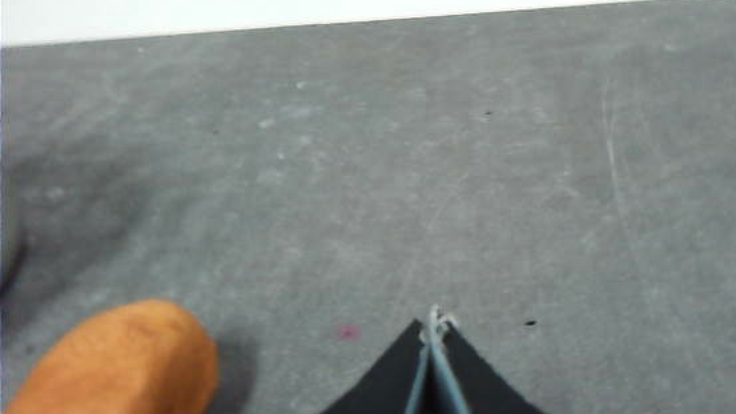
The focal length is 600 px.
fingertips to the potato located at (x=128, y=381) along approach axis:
6.5cm
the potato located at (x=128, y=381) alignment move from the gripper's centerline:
11.0cm to the left, 6.1cm down
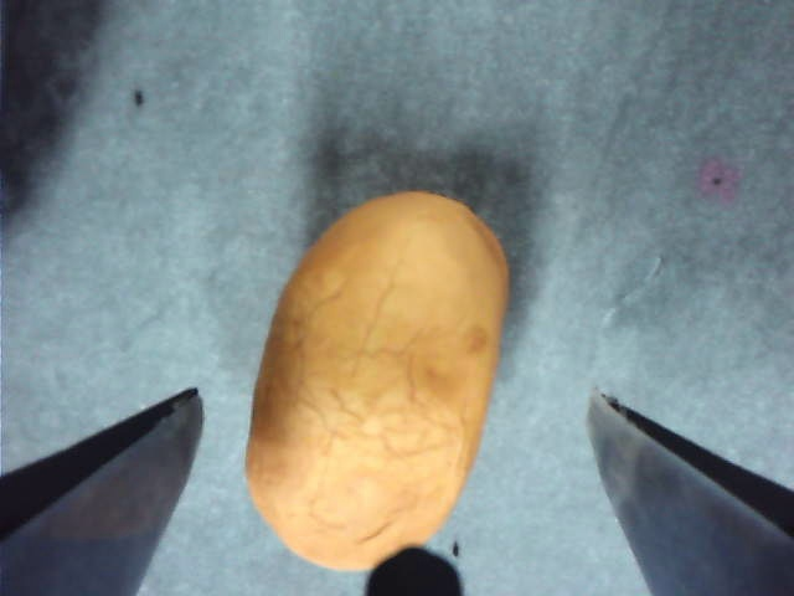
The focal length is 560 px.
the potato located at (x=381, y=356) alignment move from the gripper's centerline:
0.5cm to the left, 2.0cm up
